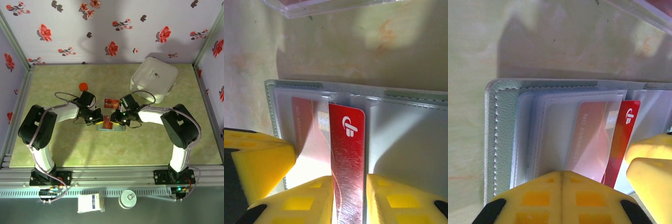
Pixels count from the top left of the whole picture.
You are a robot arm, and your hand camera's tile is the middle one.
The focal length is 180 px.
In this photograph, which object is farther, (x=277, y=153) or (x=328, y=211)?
(x=277, y=153)

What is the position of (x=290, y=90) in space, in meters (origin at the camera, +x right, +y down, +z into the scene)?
(-0.030, -0.014, 0.123)

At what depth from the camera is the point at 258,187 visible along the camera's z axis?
0.344ft

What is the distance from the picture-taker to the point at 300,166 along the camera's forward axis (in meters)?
0.14

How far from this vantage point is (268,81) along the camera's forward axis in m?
0.15

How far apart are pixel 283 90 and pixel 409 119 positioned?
8.8 centimetres

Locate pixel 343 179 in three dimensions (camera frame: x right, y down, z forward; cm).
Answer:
(0.5, 4.0, 10.8)

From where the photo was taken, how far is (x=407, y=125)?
7.6 cm

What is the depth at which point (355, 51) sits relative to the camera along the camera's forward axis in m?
0.09

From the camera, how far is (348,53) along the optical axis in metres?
0.09

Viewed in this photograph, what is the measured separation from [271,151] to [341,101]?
5.5cm

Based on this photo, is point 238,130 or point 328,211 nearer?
point 328,211

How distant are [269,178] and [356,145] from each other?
58mm

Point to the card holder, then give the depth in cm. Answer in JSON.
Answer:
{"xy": [438, 140], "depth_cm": 7.0}

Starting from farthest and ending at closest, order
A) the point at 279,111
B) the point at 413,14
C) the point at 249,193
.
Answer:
the point at 279,111
the point at 249,193
the point at 413,14

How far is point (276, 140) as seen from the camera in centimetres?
13.2

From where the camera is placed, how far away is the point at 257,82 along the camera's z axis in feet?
0.56

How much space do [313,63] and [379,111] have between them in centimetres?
5.3

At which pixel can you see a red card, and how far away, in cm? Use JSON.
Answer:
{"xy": [347, 150], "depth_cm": 10.0}
